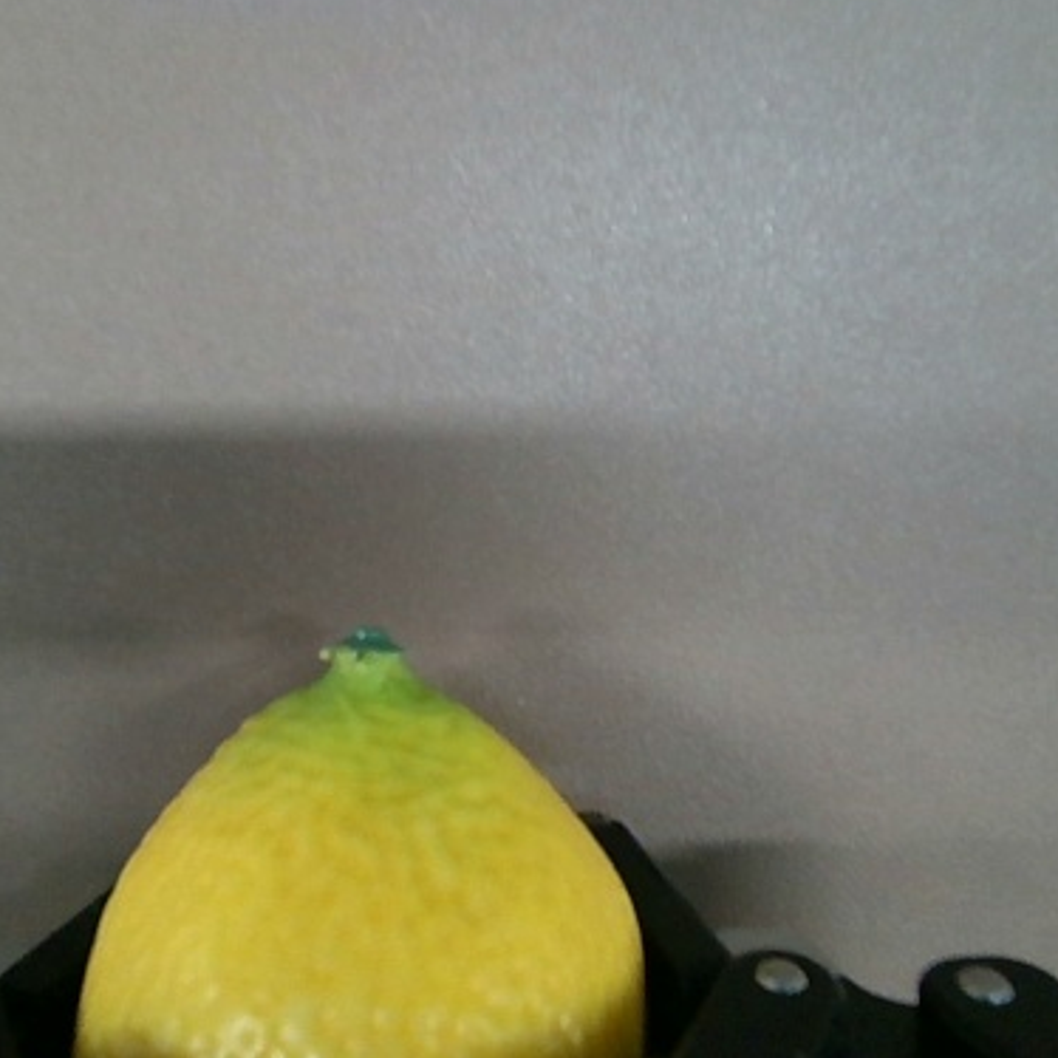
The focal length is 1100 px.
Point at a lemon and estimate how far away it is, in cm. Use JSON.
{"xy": [366, 932], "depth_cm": 9.3}
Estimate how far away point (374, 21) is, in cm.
14.2
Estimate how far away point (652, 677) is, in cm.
14.8
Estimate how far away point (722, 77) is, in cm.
14.3
